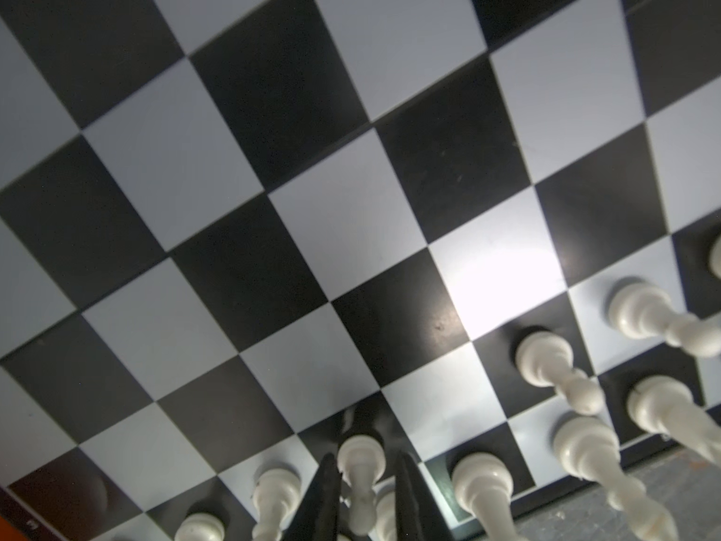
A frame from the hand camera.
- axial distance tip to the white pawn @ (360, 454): 6 mm
